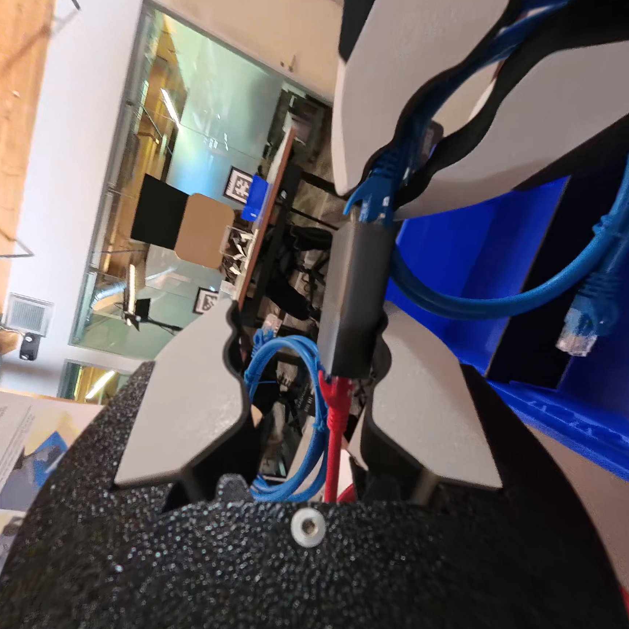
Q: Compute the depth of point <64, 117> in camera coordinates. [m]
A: 2.93 m
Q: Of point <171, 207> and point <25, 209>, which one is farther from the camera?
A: point <25, 209>
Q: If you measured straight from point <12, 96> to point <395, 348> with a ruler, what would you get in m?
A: 4.39 m
